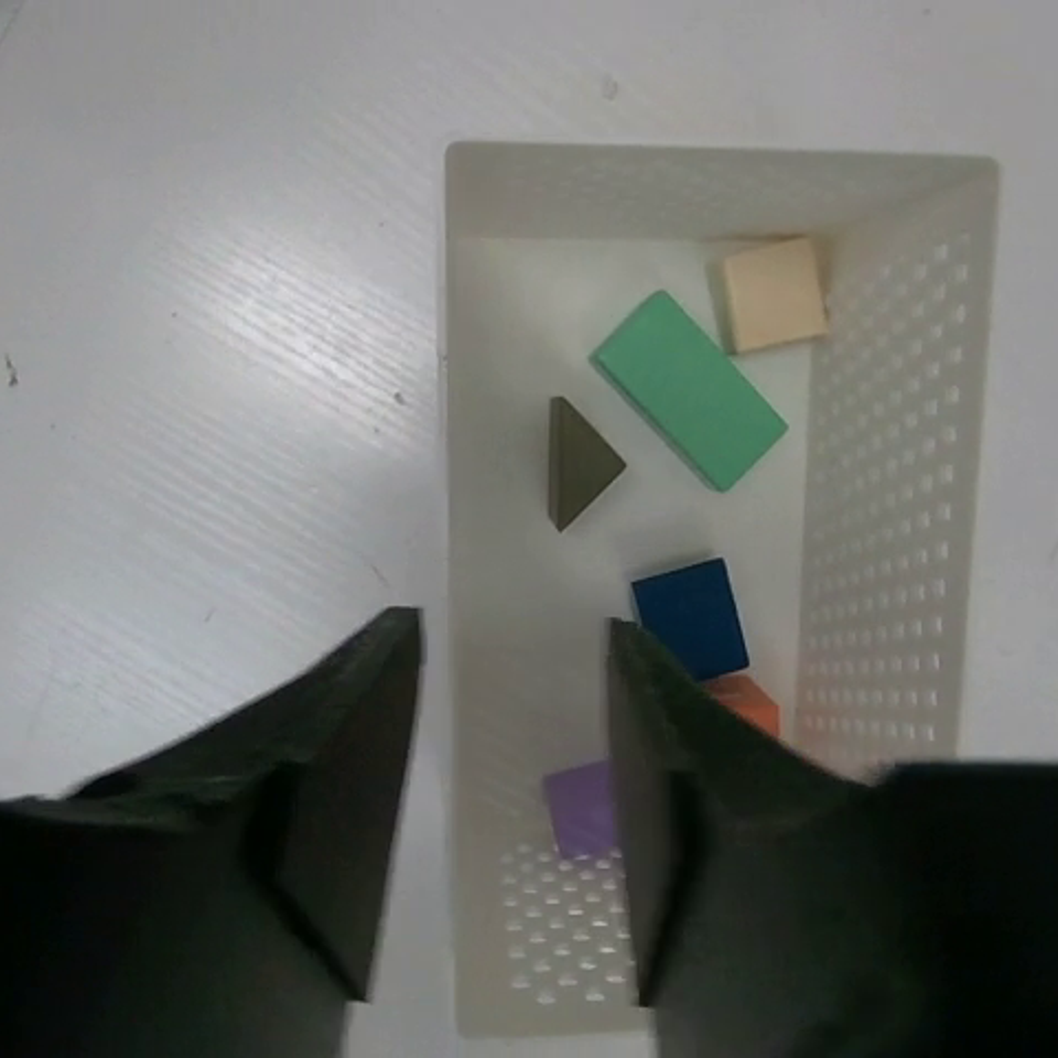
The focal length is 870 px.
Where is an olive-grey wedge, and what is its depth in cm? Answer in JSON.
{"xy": [580, 461], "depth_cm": 26.1}
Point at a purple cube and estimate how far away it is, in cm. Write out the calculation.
Location: (585, 801)
Opposite edges: (576, 767), (582, 857)
Apparent size = sqrt((582 - 576)^2 + (857 - 767)^2) = 90 px
Physical size: about 2.9 cm
Distance = focal length * physical size / apparent size = 870 * 2.9 / 90 = 28.0 cm
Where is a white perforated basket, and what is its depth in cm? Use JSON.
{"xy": [719, 157], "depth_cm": 20.2}
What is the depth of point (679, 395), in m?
0.263
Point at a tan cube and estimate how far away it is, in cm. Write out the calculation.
Location: (772, 292)
Opposite edges: (715, 307), (821, 285)
Apparent size = sqrt((821 - 715)^2 + (307 - 285)^2) = 108 px
Physical size: about 3.4 cm
Distance = focal length * physical size / apparent size = 870 * 3.4 / 108 = 27.4 cm
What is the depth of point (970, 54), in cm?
27.1
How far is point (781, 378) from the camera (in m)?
0.279
